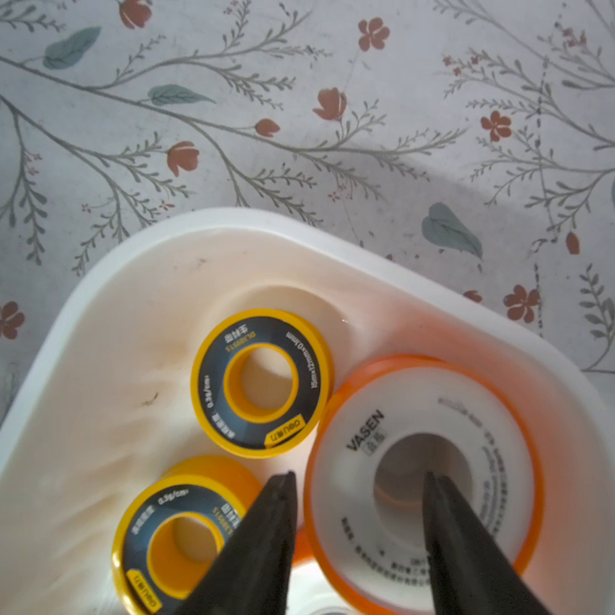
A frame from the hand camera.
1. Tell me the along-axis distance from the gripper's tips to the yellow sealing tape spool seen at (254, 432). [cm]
3.7 centimeters.
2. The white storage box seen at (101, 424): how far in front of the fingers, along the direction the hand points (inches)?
0.9 inches.
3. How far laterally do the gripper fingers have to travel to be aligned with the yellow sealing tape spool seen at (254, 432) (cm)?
Left: 4.1 centimeters.
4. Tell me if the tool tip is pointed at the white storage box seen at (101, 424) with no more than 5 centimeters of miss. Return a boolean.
False
